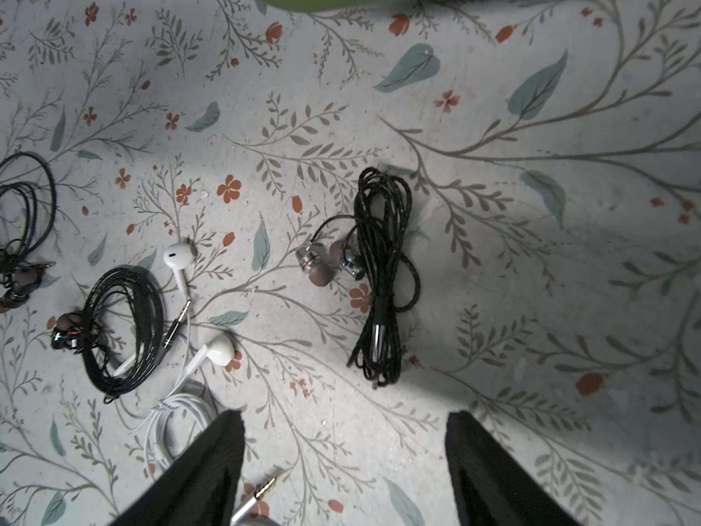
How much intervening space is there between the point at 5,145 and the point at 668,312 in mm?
470

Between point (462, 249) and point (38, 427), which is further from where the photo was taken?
point (38, 427)

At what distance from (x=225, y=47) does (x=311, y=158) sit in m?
0.100

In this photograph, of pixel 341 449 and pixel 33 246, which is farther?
pixel 33 246

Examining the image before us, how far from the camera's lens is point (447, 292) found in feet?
0.474

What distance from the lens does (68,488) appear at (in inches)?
8.29

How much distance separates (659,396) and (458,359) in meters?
0.075

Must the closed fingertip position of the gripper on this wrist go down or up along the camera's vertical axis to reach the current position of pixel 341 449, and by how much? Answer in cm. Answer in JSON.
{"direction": "down", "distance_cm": 4.2}

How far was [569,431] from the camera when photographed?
12.7cm

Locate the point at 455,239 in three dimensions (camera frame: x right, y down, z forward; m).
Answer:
(0.051, -0.011, 0.145)

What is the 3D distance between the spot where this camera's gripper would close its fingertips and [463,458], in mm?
35

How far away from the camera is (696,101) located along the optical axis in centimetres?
12.0

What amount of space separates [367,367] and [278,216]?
0.094m

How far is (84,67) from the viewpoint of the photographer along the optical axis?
0.231 metres

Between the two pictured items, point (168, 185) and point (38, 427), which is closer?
point (168, 185)

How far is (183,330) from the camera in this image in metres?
0.189

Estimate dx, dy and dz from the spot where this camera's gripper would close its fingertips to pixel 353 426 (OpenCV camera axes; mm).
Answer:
(2, 30, 58)

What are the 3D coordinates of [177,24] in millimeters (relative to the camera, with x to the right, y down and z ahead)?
(-122, -157, 205)

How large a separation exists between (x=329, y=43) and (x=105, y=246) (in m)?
0.204

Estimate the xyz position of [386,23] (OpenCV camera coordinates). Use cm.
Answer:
(2.0, -12.2, 16.0)

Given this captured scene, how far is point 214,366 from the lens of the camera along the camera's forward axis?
0.181 meters

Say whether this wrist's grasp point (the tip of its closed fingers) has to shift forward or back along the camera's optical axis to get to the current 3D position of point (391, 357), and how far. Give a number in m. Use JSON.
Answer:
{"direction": "forward", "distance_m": 0.042}

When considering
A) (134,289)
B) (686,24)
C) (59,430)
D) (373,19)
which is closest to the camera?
(686,24)

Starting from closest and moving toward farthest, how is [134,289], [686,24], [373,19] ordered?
[686,24], [373,19], [134,289]

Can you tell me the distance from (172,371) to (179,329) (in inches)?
1.14

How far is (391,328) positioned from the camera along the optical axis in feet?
0.454

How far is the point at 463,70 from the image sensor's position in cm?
14.7
